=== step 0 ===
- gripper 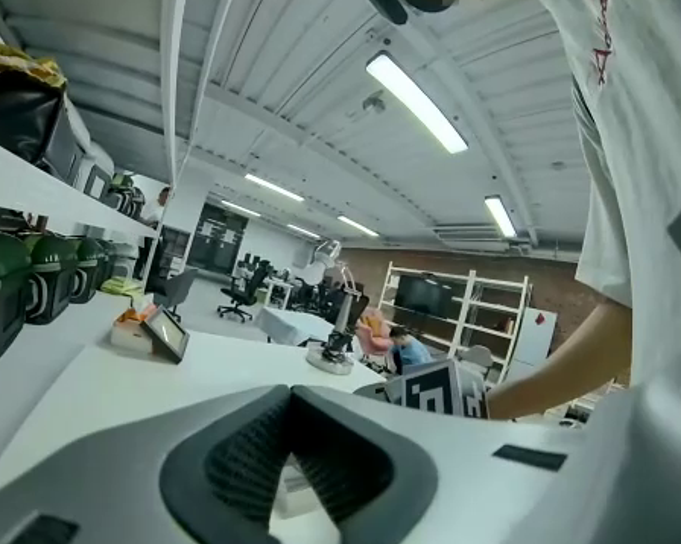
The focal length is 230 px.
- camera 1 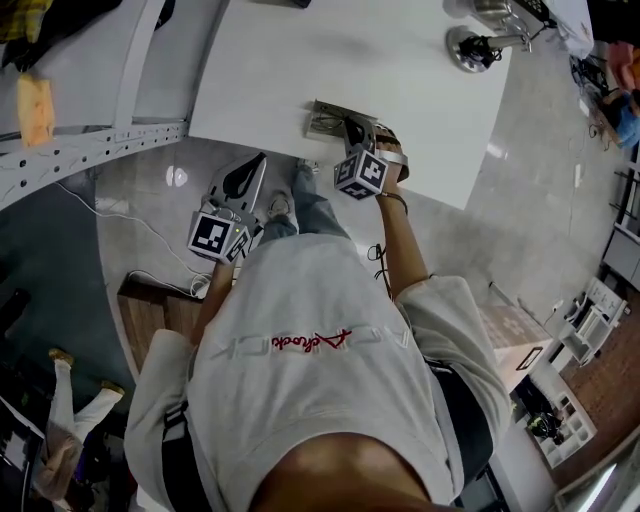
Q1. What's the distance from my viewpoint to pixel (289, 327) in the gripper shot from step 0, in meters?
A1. 1.59 meters

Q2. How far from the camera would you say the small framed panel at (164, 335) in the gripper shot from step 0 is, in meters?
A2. 0.38 meters

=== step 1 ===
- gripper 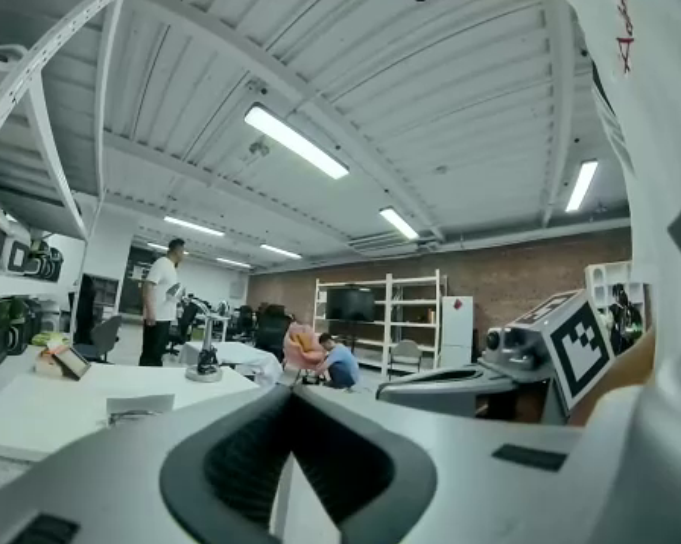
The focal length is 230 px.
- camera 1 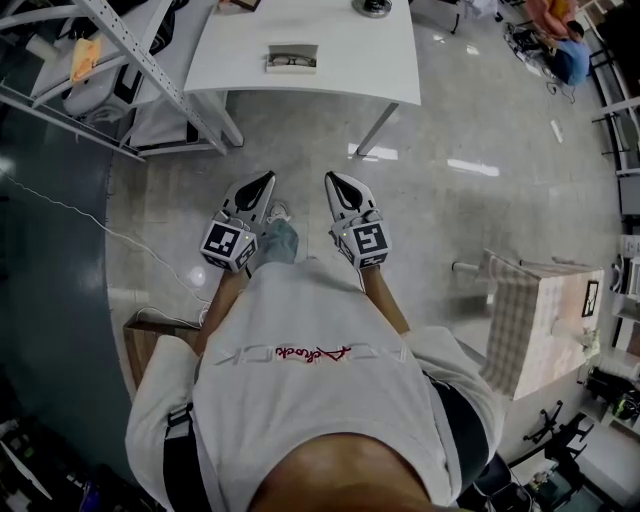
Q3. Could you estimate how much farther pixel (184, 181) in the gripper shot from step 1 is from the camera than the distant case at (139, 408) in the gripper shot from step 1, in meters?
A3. 2.54 meters

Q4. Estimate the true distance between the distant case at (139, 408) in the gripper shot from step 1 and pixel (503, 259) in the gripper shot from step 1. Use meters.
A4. 5.43 meters

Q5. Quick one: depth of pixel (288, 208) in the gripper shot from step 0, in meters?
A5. 4.95 meters

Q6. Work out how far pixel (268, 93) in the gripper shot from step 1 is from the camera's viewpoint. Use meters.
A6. 1.65 meters

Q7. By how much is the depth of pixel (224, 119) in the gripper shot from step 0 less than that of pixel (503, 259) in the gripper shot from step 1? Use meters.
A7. 1.67 meters

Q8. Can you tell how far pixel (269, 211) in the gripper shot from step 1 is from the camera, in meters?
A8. 3.68 meters

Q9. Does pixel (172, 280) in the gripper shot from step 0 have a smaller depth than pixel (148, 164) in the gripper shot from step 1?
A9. yes

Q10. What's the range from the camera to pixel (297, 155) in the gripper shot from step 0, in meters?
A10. 3.39 meters

